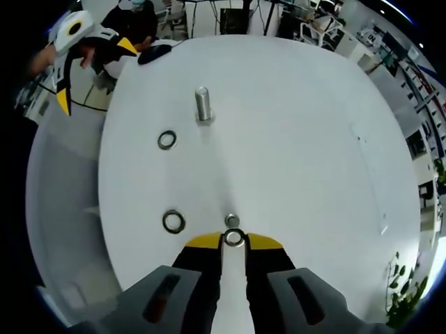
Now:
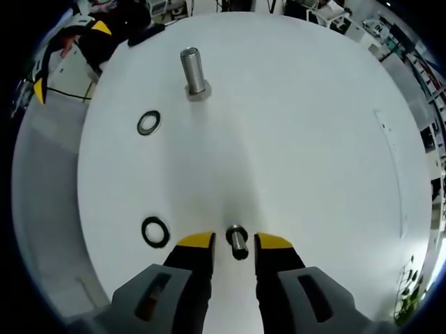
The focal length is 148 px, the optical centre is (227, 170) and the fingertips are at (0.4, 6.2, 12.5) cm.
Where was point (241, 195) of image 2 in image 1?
[237, 199]
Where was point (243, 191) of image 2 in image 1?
[239, 195]
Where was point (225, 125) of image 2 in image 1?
[225, 144]
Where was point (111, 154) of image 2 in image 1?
[133, 162]
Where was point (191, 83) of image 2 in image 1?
[201, 112]
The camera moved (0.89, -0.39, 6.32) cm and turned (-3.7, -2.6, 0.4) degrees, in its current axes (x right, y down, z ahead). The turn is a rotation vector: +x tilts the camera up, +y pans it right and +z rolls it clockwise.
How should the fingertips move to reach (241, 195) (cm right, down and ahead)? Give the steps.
In image 1: (237, 199)
Lens distortion: small
With the camera's turn undone = (237, 199) rotated by (3.7, 2.6, -0.4) degrees = (244, 189)
Shift in y = 189 − 195 = -6 px, too small to triangulate
Depth ≈ 14.0 cm
Right of the camera = (x − centre x) × depth / focal length = (241 − 227) × 14.0 / 148 = 1.3 cm
Down from the camera = (y − centre y) × depth / focal length = (195 − 170) × 14.0 / 148 = 2.4 cm
Offset = (right, down, depth) − fingertips = (1.3, 2.4, 14.0) − (0.4, 6.2, 12.5) = (0.9, -3.8, 1.5) cm
Between the fingers? no
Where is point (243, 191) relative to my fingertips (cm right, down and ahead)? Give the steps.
In image 1: (239, 195)
Lens distortion: too large to triangulate
Depth ≈ 14.1 cm
Right of the camera = (x − centre x) × depth / focal length = (243 − 227) × 14.1 / 148 = 1.5 cm
Down from the camera = (y − centre y) × depth / focal length = (191 − 170) × 14.1 / 148 = 2.0 cm
Offset = (right, down, depth) − fingertips = (1.5, 2.0, 14.1) − (0.4, 6.2, 12.5) = (1.1, -4.2, 1.6) cm
Between the fingers? no
